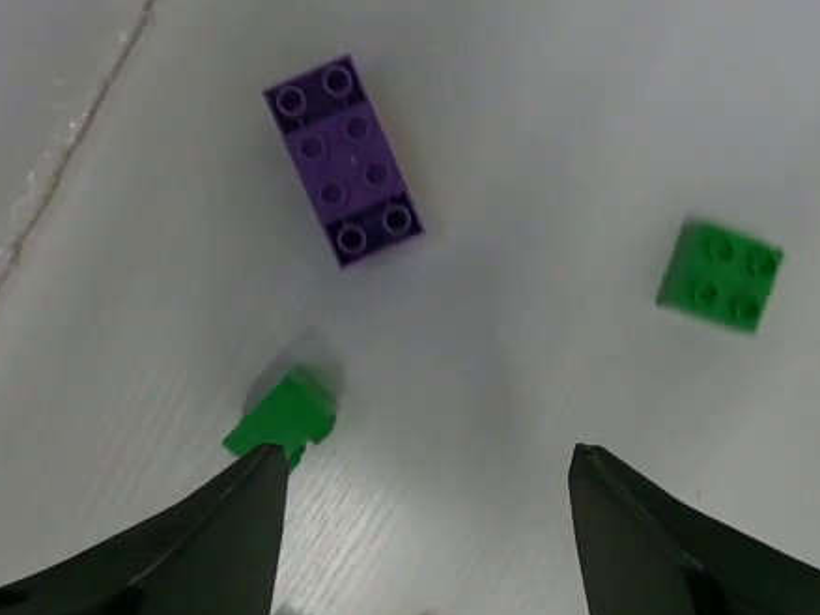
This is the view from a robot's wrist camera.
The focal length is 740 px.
Query: If the purple lego at pixel (327, 122) stays put and the green lego at pixel (721, 270) is nudged so they touch, which way is the green lego at pixel (721, 270) nudged, left or right, as the camera sees it?
Result: left
Query: After a left-right flip of the picture, where would the green lego at pixel (721, 270) sit relative to the purple lego at pixel (327, 122): left or right?
Result: left
